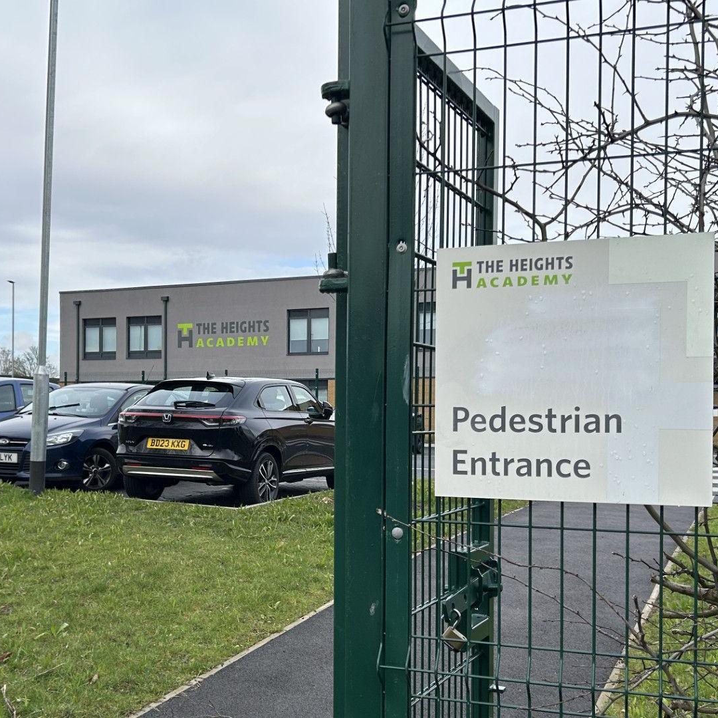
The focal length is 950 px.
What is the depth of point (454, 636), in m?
2.172
